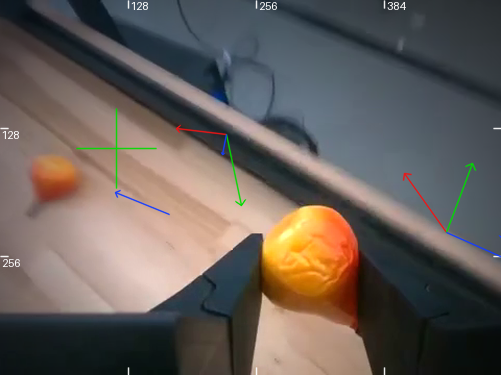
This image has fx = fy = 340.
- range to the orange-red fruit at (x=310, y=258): 0.088 m
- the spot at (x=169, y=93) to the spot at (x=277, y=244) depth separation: 0.200 m
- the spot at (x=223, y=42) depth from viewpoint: 1.579 m
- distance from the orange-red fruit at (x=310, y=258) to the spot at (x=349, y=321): 0.024 m
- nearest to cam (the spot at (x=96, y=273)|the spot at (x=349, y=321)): the spot at (x=349, y=321)
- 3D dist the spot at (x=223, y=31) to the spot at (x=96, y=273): 1.578 m
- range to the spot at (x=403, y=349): 0.065 m
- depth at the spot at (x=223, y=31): 1.610 m
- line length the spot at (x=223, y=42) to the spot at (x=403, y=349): 1.675 m
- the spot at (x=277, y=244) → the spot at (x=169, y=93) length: 0.234 m
